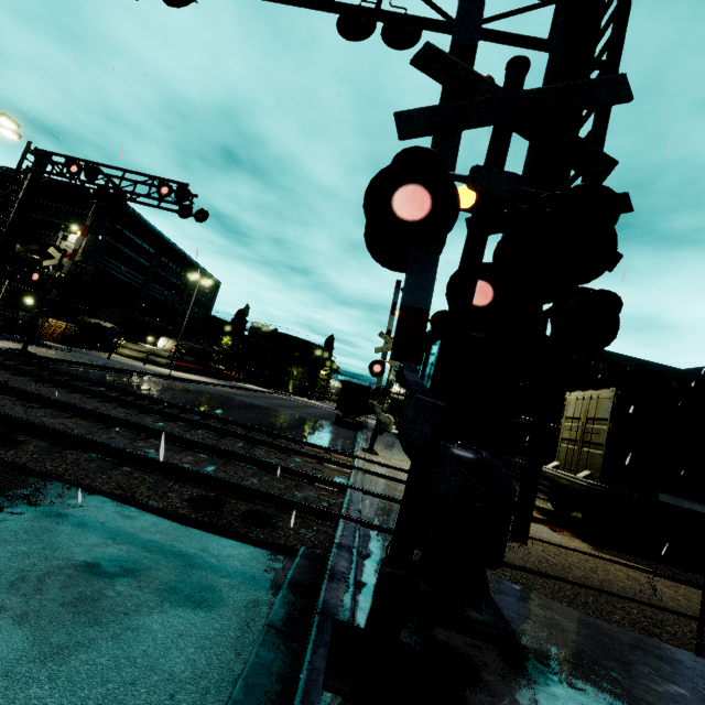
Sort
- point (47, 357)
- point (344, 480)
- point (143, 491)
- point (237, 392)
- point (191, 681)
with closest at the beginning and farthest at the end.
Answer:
point (191, 681), point (143, 491), point (344, 480), point (47, 357), point (237, 392)

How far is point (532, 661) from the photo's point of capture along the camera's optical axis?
125 inches

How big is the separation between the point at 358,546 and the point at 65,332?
36856 mm

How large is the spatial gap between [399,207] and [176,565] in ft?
13.3

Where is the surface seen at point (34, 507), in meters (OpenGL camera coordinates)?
(-3.56, -1.73, -3.95)

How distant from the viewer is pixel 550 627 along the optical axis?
3.92 meters

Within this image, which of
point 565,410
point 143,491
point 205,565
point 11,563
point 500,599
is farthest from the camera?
point 565,410

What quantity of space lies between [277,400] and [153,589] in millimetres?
37976

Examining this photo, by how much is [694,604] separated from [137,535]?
28.8 feet

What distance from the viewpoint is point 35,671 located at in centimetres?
214

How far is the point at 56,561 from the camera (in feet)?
10.4

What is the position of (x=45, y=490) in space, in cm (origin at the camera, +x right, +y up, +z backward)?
(-382, -172, -439)

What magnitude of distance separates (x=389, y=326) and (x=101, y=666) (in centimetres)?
1384

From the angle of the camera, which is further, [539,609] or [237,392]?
[237,392]

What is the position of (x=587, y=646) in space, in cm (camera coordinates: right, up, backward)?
(249, -311, -374)

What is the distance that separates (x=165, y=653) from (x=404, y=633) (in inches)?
74.6

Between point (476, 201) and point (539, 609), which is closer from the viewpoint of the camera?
point (476, 201)

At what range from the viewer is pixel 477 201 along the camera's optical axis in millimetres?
2980

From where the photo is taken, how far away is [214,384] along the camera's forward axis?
34969 millimetres

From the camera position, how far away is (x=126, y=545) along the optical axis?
3697 mm

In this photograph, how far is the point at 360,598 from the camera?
3.43 meters

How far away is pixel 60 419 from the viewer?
744 cm

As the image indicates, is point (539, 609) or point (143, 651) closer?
point (143, 651)
